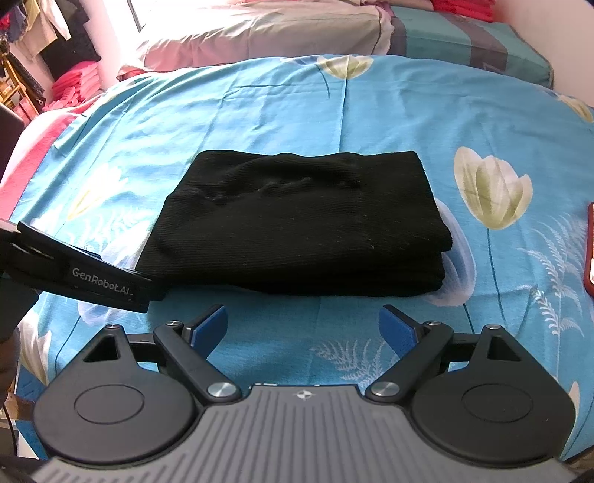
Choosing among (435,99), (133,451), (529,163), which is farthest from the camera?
(435,99)

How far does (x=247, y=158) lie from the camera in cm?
30.0

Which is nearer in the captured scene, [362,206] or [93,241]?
[362,206]

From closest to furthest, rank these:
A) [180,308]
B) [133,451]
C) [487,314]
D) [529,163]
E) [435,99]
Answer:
[133,451]
[487,314]
[180,308]
[529,163]
[435,99]

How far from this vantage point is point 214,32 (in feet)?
2.500

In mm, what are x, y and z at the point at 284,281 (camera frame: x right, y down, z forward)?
(-14, 28, 209)

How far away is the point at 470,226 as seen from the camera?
0.832ft

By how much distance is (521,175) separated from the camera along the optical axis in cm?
27.8

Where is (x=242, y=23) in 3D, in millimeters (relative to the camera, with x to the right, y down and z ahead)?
(-221, -796, 761)

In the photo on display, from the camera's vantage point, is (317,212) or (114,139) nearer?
(317,212)

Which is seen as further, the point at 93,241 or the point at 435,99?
the point at 435,99

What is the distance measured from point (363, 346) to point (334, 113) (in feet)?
1.047

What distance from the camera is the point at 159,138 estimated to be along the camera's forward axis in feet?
1.326

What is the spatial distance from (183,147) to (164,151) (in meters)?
0.036

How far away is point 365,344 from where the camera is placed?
0.677 ft

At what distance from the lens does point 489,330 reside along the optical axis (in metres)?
0.079

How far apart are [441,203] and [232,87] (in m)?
0.417

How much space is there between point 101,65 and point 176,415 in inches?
94.29

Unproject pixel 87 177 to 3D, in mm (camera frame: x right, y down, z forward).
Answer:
(-402, -123, 392)

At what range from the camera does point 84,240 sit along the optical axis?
1.017 ft

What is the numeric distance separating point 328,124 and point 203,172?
0.602 feet

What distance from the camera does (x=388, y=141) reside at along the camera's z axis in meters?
0.332

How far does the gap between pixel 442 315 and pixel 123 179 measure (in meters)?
0.463
